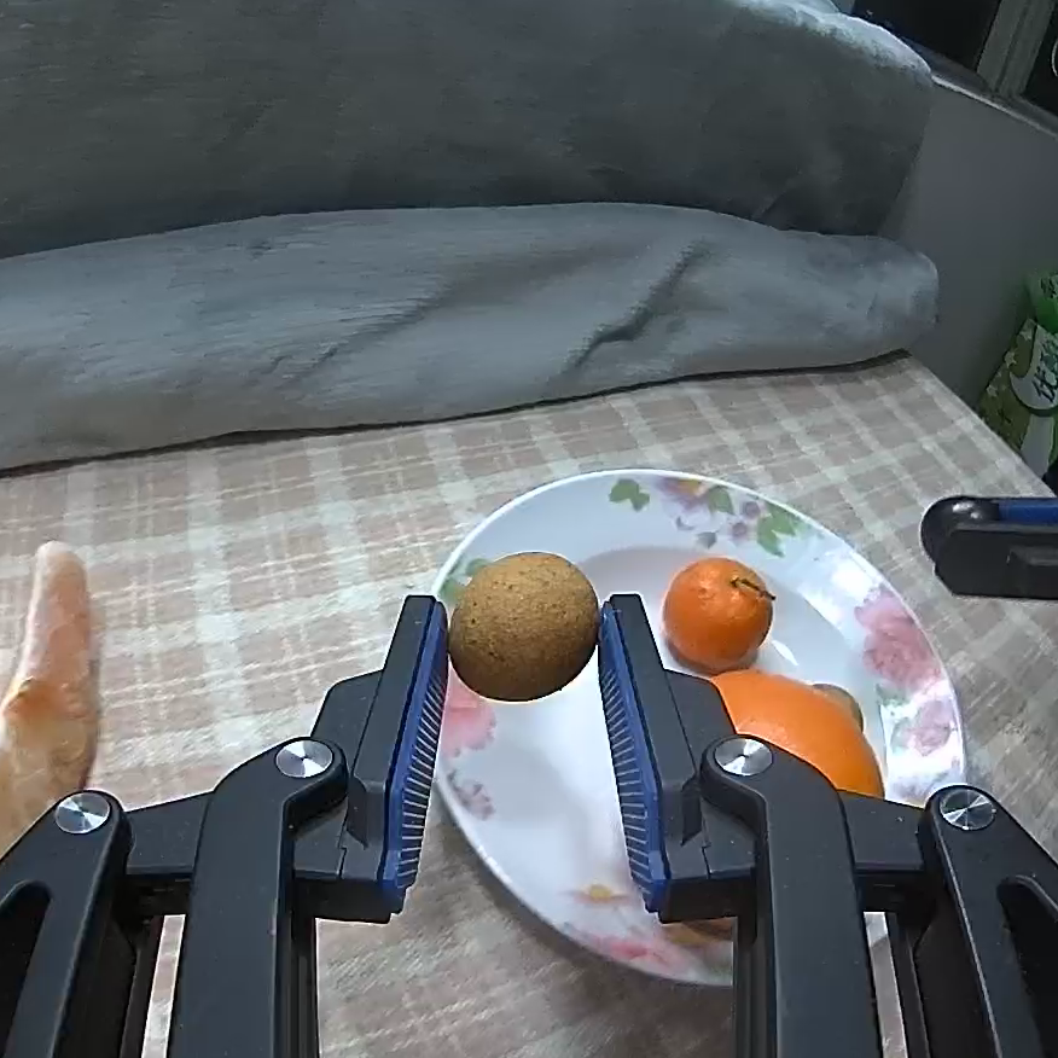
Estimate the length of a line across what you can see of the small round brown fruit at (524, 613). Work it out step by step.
True size ≈ 2.5 cm
Endpoints: (524, 553), (524, 699)
Size in pixels = 699 − 553 = 146 px
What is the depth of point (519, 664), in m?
0.115
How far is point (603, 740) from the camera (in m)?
0.211
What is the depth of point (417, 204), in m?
0.316
